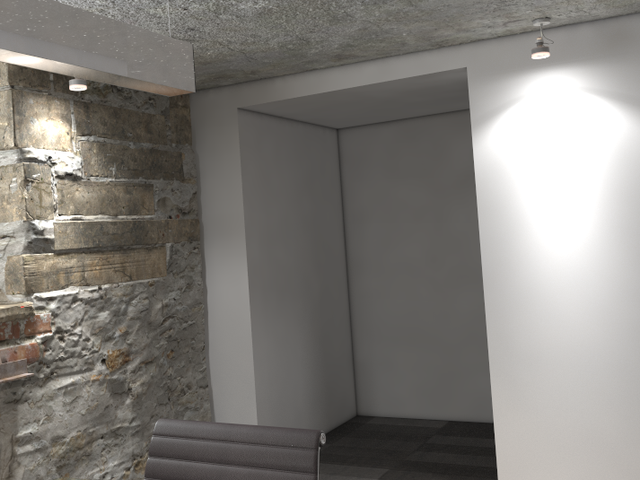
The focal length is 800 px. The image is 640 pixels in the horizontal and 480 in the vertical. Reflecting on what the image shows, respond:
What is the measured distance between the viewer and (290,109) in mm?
4623

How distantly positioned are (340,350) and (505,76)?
239 cm

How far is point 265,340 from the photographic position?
179 inches

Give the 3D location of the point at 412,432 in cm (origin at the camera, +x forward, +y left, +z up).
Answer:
(509, -57, -121)

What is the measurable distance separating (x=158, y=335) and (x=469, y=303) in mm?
2154

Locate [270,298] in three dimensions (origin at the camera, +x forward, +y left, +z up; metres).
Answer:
(4.62, 0.29, -0.34)

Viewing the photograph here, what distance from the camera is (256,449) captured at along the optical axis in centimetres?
188

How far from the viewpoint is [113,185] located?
383 cm

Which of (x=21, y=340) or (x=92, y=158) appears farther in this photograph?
(x=92, y=158)

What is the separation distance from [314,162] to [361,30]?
188 centimetres

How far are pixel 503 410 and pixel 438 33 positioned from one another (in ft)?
5.81

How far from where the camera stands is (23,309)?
324 cm

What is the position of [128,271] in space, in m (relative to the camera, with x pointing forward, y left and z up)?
(3.91, 0.95, -0.16)

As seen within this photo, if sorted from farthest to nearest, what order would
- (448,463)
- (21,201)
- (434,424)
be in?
(434,424)
(448,463)
(21,201)

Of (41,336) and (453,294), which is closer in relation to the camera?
(41,336)

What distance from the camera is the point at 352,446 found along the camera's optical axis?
485 cm

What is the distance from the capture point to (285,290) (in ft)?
15.7

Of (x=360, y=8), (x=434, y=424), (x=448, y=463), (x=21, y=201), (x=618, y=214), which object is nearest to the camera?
(x=360, y=8)

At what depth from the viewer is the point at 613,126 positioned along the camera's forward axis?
3.58 metres

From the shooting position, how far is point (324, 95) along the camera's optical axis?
4254 millimetres

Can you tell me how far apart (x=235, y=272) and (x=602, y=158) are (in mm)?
1985

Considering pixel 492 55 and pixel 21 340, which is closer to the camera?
pixel 21 340

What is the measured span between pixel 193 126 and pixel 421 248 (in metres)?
1.80
